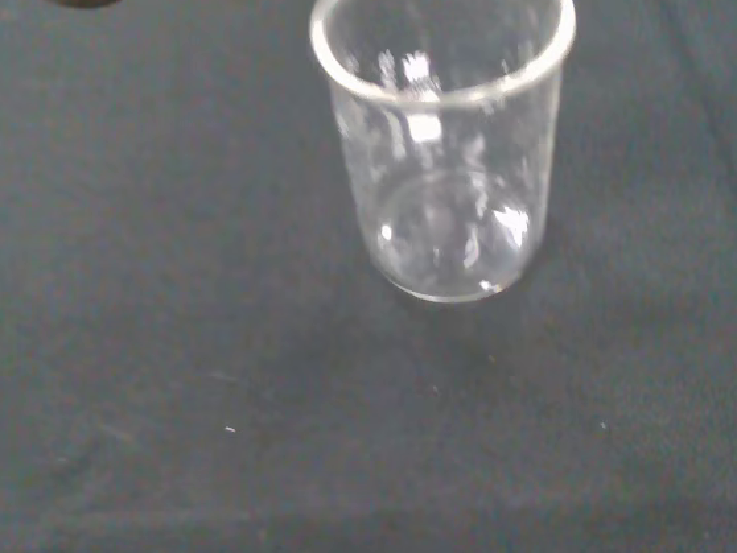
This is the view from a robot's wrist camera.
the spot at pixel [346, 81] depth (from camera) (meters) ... 0.204
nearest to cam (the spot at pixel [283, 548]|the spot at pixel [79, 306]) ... spot at pixel [283, 548]
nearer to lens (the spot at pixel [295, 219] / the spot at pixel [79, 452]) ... spot at pixel [79, 452]
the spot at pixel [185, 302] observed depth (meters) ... 0.284
